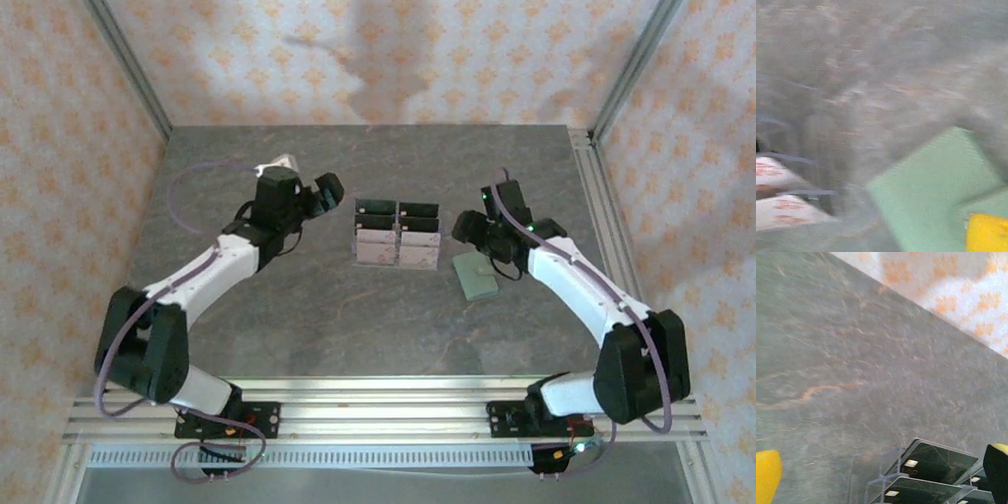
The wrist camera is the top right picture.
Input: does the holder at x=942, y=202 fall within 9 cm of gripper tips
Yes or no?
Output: no
